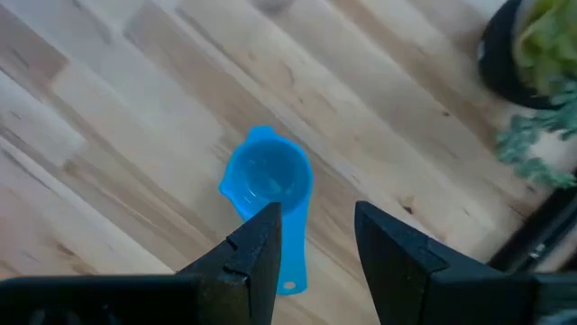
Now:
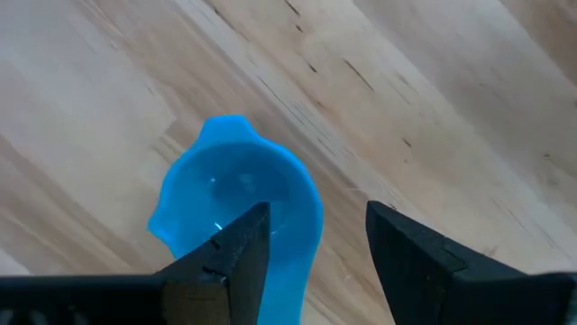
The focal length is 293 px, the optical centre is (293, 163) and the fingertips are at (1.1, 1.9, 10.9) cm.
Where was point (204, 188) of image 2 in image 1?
[248, 167]
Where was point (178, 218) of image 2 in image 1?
[235, 185]
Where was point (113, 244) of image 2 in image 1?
[184, 214]
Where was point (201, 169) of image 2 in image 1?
[248, 156]
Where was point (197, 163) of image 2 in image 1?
[245, 153]
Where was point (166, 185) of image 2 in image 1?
[229, 166]
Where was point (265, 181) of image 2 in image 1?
[281, 163]
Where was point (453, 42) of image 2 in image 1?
[374, 82]
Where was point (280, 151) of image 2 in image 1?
[290, 142]
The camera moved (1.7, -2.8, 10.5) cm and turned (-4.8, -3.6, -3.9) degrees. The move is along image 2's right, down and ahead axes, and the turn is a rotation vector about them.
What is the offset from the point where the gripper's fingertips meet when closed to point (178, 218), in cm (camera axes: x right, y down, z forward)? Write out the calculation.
In image 1: (235, 185)
Lens distortion: small
With the camera's turn undone = (235, 185) rotated by (4.8, 3.6, 3.9) degrees = (254, 157)
Shift in x = 254 - 178 = 76 px
Pixels from centre = 254 - 293 = -39 px
Depth = (focal length × move right - pixels from centre × move ahead) / shift = (293 × 1.7 - (-39) × 10.5) / 76 = (498.1 - (-409.5)) / 76 = 907.6 / 76 = 11.9 cm
Right of the camera = (x - centre x) × depth / focal length = (178 - 293) × 11.9 / 293 = -4.7 cm
Down from the camera = (y - centre y) × depth / focal length = (218 - 163) × 11.9 / 293 = 2.2 cm
From the fingertips = (right, down, depth) - fingertips = (-4.7, 2.2, 11.9) - (1.1, 1.9, 10.9) = (-5.8, 0.3, 1.0) cm
Between the fingers? no
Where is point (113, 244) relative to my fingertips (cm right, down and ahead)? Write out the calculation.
In image 1: (184, 214)
Lens distortion: small
With the camera's turn undone = (184, 214) rotated by (4.8, 3.6, 3.9) degrees = (203, 182)
Shift in x = 203 - 113 = 90 px
Pixels from centre = 203 - 293 = -90 px
Depth = (focal length × move right - pixels from centre × move ahead) / shift = (293 × 1.7 - (-90) × 10.5) / 90 = (498.1 - (-945)) / 90 = 1443.1 / 90 = 16.0 cm
Right of the camera ≈ -10.0 cm
Down from the camera ≈ 4.5 cm
From the fingertips = (right, down, depth) - fingertips = (-10.0, 4.5, 16.0) - (1.1, 1.9, 10.9) = (-11.1, 2.6, 5.1) cm
Between the fingers? no
